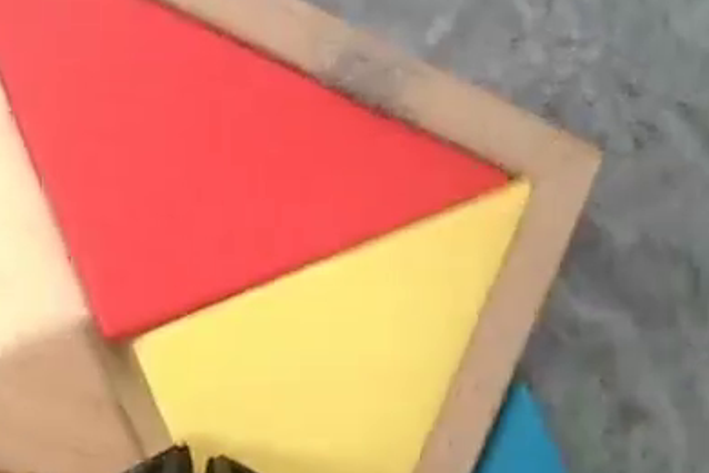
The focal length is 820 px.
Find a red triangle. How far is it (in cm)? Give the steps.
Pixel: (202, 170)
Opposite edges: (91, 302), (223, 34)
Size in pixels = √((223 - 91)² + (302 - 34)²) = 299 px
Physical size ≈ 4.5 cm
Depth = focal length · physical size / size in pixels = 820 · 4.5 / 299 = 12.3 cm
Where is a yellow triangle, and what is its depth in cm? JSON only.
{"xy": [311, 379], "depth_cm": 12.7}
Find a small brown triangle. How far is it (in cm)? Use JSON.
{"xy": [33, 415], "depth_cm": 12.8}
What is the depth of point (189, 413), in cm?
12.5
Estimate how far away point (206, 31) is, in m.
0.123
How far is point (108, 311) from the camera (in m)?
0.121
